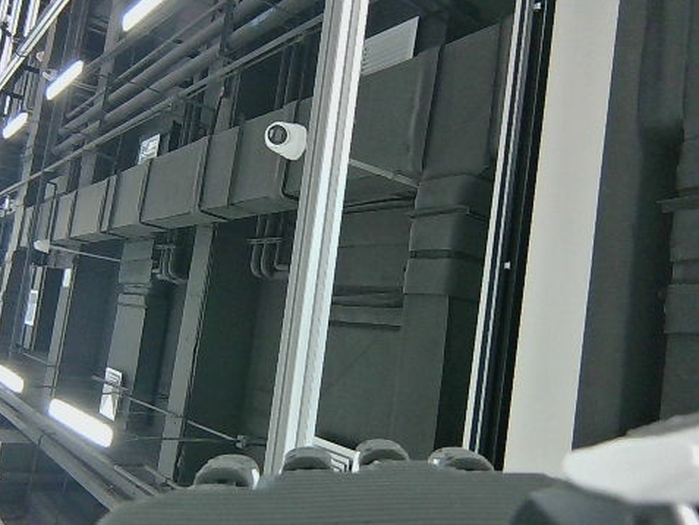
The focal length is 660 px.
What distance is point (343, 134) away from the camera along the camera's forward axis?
112.8 centimetres

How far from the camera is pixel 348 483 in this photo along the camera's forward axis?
114 mm

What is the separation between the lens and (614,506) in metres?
0.083

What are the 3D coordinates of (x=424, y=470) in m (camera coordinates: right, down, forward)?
(0.014, 0.039, 0.126)

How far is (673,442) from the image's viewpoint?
3.40 inches

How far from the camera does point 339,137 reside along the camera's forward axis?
113.2 centimetres

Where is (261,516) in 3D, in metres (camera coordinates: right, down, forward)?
(-0.014, 0.040, 0.102)

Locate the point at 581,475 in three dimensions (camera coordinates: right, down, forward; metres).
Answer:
(0.030, 0.028, 0.087)

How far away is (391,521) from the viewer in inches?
3.98

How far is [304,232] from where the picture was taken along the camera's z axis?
1078 mm

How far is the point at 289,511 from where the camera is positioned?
0.104m

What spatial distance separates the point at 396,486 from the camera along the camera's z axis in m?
0.112
